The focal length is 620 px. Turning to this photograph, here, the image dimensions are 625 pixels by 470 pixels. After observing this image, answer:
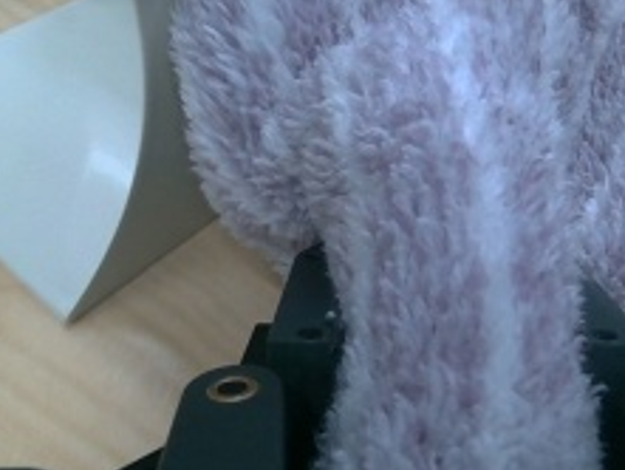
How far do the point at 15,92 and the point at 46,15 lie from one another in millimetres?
32

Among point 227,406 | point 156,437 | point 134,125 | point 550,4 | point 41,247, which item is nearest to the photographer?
point 227,406

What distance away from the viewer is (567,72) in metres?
0.09

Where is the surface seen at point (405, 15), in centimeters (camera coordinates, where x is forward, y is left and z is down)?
(8.8, -1.3, -3.1)

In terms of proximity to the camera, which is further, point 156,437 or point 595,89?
point 156,437

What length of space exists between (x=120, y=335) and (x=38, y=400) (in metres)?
0.02

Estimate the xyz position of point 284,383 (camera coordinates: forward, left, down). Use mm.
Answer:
(76, 3, 18)

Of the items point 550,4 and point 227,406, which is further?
point 550,4

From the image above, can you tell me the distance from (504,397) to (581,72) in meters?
0.06

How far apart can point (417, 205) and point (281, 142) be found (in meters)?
0.03

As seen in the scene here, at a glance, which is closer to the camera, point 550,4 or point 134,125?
point 550,4

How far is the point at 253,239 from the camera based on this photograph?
0.359 ft

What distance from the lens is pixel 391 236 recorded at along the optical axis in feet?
0.25

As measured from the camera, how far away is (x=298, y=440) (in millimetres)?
76

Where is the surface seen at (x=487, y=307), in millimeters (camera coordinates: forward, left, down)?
(70, -21, 8)

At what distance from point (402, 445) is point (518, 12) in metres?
0.06

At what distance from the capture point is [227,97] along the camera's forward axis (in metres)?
0.09

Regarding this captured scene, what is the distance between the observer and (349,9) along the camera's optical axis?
3.63 inches

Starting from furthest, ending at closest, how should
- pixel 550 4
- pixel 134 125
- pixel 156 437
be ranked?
pixel 134 125, pixel 156 437, pixel 550 4

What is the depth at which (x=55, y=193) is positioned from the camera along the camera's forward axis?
149 millimetres

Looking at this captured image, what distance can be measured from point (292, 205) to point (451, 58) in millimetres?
32

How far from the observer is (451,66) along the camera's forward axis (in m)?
0.08

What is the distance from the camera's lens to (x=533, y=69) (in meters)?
0.09
